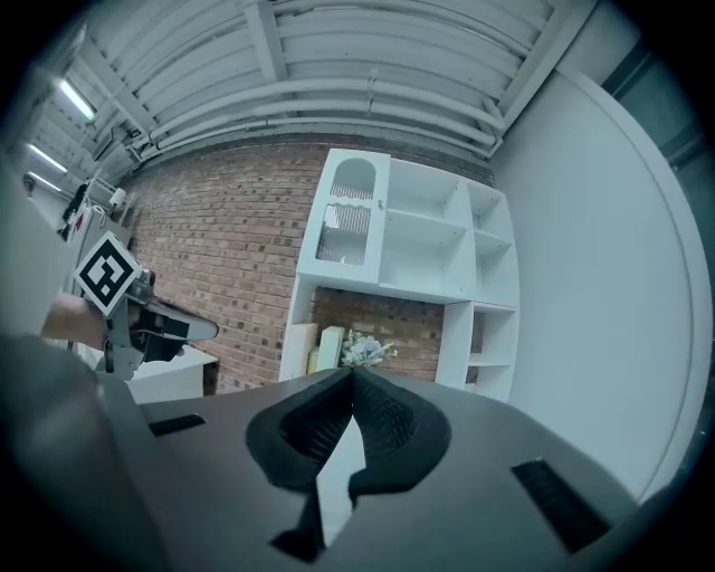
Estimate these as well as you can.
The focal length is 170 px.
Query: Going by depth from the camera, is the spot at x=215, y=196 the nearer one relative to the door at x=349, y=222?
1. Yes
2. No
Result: 2
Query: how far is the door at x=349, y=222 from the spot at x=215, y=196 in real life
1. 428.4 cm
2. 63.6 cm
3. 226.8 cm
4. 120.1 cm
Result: 4
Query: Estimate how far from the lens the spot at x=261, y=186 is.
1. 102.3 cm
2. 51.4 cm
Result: 1
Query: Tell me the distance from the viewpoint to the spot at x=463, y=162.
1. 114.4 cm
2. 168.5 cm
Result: 1
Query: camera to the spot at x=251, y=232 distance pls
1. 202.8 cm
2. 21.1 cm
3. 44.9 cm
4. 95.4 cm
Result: 4
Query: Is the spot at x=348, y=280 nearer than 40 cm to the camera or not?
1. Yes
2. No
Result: 2
